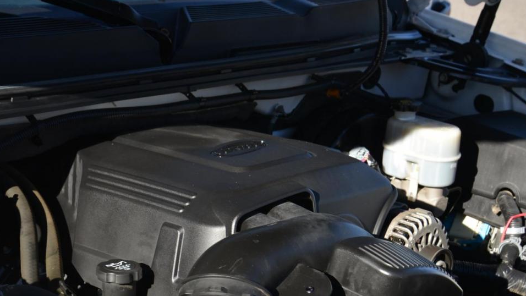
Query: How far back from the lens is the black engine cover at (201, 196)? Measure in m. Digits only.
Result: 1.9
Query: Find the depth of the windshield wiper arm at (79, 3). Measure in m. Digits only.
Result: 2.1
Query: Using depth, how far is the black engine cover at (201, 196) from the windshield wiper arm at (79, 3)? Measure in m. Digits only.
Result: 0.5
